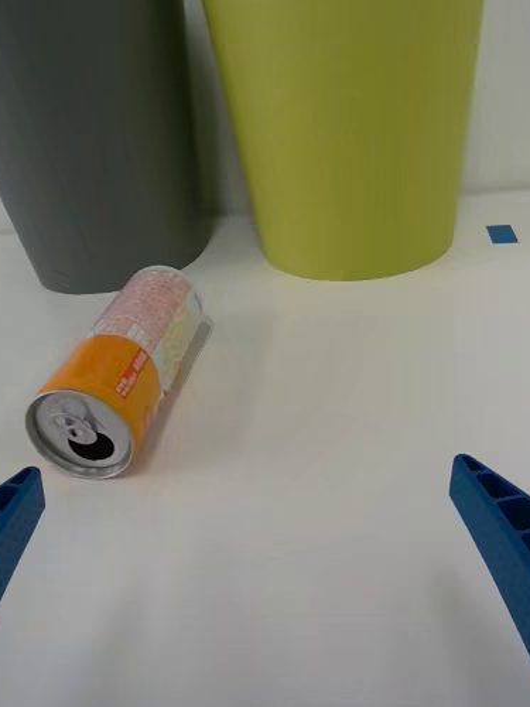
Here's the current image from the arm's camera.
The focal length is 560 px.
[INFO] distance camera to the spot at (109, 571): 0.22 meters
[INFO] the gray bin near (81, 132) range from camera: 0.37 meters
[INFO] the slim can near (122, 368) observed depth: 0.26 meters
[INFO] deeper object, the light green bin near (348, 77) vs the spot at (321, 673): the light green bin near (348, 77)
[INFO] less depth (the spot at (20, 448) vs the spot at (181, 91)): the spot at (20, 448)
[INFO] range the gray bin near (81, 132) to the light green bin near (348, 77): 0.18 meters
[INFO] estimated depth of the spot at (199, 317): 0.35 meters
